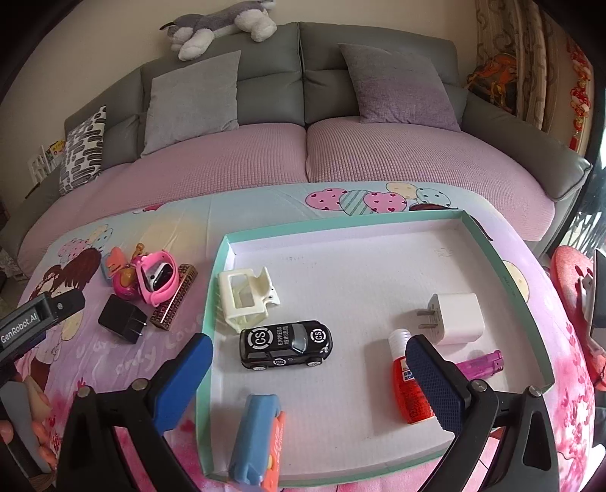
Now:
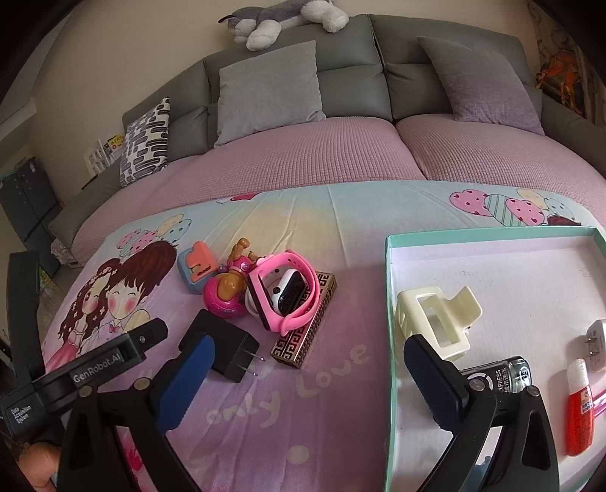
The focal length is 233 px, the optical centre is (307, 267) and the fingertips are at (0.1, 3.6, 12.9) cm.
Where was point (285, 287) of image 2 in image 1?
[158, 274]
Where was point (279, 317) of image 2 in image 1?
[149, 293]
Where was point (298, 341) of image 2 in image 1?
[164, 310]
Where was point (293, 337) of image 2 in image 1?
[162, 308]
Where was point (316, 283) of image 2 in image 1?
[175, 270]
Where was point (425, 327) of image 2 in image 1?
[227, 295]
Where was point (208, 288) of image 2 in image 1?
[115, 279]
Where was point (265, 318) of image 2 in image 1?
[142, 295]
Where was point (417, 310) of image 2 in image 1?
[225, 284]
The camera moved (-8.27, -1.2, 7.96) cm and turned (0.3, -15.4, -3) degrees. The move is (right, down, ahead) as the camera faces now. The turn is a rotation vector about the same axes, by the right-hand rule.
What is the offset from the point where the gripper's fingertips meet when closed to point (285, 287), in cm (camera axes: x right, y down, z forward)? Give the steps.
Match in image 1: (158, 274)
Lens distortion: too large to triangulate
Depth ≈ 17.1 cm
Right of the camera = (x - centre x) · depth / focal length = (285 - 307) · 17.1 / 233 = -1.6 cm
Down from the camera = (y - centre y) · depth / focal length = (287 - 267) · 17.1 / 233 = 1.5 cm
Offset = (right, down, depth) - fingertips = (-1.6, 1.5, 17.1) - (0.1, 3.6, 12.9) = (-1.7, -2.1, 4.2) cm
Between the fingers? no
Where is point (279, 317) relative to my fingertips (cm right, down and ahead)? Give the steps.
Match in image 1: (149, 293)
Lens distortion: too large to triangulate
Depth ≈ 14.7 cm
Right of the camera = (x - centre x) · depth / focal length = (279 - 307) · 14.7 / 233 = -1.8 cm
Down from the camera = (y - centre y) · depth / focal length = (317 - 267) · 14.7 / 233 = 3.2 cm
Offset = (right, down, depth) - fingertips = (-1.8, 3.2, 14.7) - (0.1, 3.6, 12.9) = (-1.9, -0.4, 1.8) cm
Between the fingers? no
